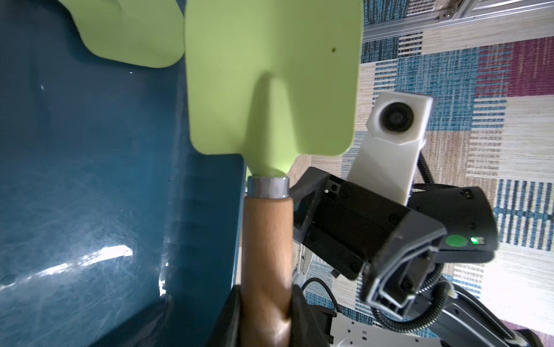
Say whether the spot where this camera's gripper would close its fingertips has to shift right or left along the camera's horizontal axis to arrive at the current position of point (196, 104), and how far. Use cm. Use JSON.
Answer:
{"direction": "left", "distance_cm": 3.0}

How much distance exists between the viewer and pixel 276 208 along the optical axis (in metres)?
0.078

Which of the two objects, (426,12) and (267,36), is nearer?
(267,36)

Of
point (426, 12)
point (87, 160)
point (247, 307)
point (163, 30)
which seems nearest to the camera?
point (247, 307)

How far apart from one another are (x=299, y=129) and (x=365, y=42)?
28.65 inches

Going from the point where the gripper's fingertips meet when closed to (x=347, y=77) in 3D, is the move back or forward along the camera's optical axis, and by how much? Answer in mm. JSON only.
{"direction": "back", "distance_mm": 18}

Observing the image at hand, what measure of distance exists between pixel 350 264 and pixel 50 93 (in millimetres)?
225

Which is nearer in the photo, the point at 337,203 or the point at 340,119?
the point at 340,119

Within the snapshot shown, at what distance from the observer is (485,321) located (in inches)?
9.82

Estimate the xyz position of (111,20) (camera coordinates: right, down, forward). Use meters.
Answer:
(-0.104, -0.091, 0.128)

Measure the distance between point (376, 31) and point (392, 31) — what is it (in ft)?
0.143

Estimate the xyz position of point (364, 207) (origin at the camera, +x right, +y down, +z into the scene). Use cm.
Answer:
(7.7, 2.9, 15.4)

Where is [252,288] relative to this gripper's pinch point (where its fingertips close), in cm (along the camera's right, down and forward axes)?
(-0.6, -0.7, -2.0)

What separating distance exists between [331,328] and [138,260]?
1.341 ft

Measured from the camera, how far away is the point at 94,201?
5.47 inches

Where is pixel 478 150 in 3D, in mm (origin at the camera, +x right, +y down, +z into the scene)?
(572, -44, 523)

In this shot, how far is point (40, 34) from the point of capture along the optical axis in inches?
4.28

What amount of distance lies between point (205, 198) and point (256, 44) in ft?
0.484

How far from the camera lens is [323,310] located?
43.0 cm

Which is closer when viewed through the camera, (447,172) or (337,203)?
(337,203)

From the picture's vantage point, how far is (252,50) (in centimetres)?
7.7

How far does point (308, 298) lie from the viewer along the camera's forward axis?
679 millimetres

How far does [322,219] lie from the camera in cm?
16.8

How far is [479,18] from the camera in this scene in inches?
20.29

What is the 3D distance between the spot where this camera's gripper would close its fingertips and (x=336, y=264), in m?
0.083

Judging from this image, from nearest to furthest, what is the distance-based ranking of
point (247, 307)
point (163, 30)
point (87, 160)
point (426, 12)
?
point (247, 307), point (87, 160), point (163, 30), point (426, 12)

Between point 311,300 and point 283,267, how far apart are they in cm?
73.0
